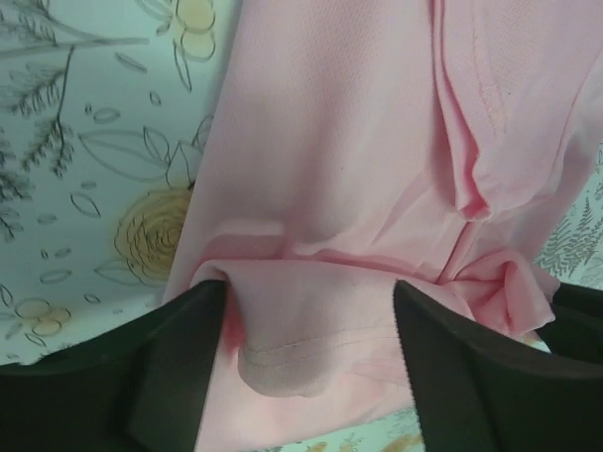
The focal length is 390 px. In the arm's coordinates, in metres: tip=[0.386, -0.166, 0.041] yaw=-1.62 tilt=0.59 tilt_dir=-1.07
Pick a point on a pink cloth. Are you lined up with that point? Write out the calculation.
Pink cloth: at (407, 139)
Spot straight below the gripper: (306, 288)
Gap right in the image ≈ 0.053 m
Gap up in the image ≈ 0.047 m
Image right, in the arm's axes = (cos(yaw), sin(yaw)) = (cos(-1.62), sin(-1.62)) = (-0.049, -0.999)
Image up, in the arm's axes = (-sin(yaw), cos(yaw)) = (0.999, -0.049)
Move = gap right * image right + gap up * image up = 0.053 * (-0.049, -0.999) + 0.047 * (0.999, -0.049) = (0.044, -0.055) m
Target = tip + move = (0.386, -0.166) + (0.044, -0.055) = (0.430, -0.221) m
Length of the move = sqrt(0.044^2 + (-0.055)^2) = 0.070 m
Lined up (within 0.02 m)? 0.070 >= 0.02, so no
